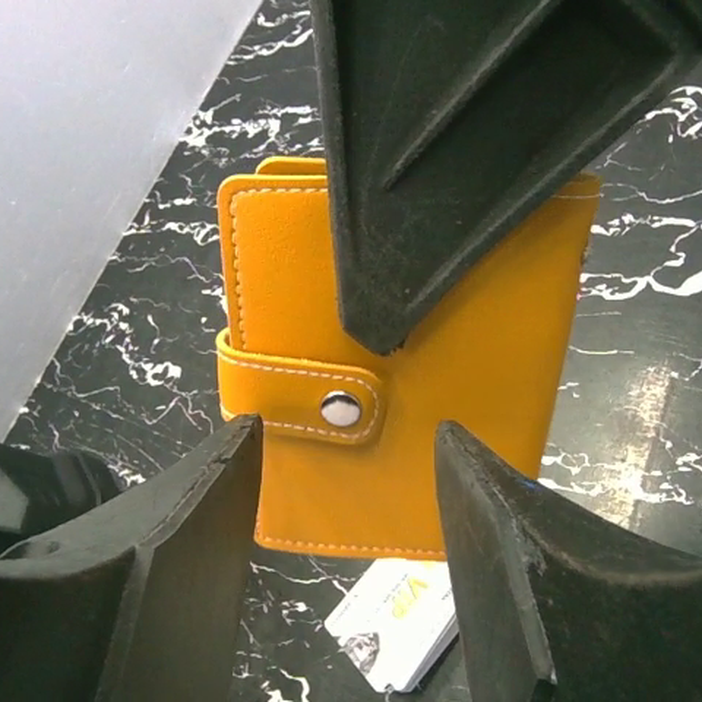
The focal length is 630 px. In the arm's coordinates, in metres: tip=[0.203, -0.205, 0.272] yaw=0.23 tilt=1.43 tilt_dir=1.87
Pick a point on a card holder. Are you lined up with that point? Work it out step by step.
Card holder: pixel (354, 405)
Where the gripper would land, going straight down: (344, 432)
Error right in the image ≈ 0.005 m
Error up in the image ≈ 0.004 m
Image right, in the arm's axes = (cos(yaw), sin(yaw)) = (cos(0.23), sin(0.23)) = (0.974, 0.228)
Image up, in the arm's axes = (-sin(yaw), cos(yaw)) = (-0.228, 0.974)
Move = error right · image right + error up · image up = 0.005 · (0.974, 0.228) + 0.004 · (-0.228, 0.974) = (0.004, 0.005) m
Target = tip + move = (0.203, -0.205) + (0.004, 0.005) = (0.207, -0.200) m
Distance to move = √(0.004² + 0.005²) = 0.006 m
Lined up (within 0.02 m)? 0.006 < 0.02, so yes
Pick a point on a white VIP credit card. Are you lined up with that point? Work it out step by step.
White VIP credit card: pixel (389, 625)
Where the gripper would land, going straight down: (344, 432)
Error right in the image ≈ -0.091 m (as if seen from straight overhead; perspective puts the point's pixel right of the landing spot)
Error up in the image ≈ -0.008 m
Image right, in the arm's axes = (cos(yaw), sin(yaw)) = (cos(0.23), sin(0.23)) = (0.974, 0.228)
Image up, in the arm's axes = (-sin(yaw), cos(yaw)) = (-0.228, 0.974)
Move = error right · image right + error up · image up = -0.091 · (0.974, 0.228) + (-0.008) · (-0.228, 0.974) = (-0.087, -0.029) m
Target = tip + move = (0.203, -0.205) + (-0.087, -0.029) = (0.116, -0.234) m
Distance to move = √((-0.087)² + (-0.029)²) = 0.092 m
Lined up (within 0.02 m)? 0.092 ≥ 0.02, so no
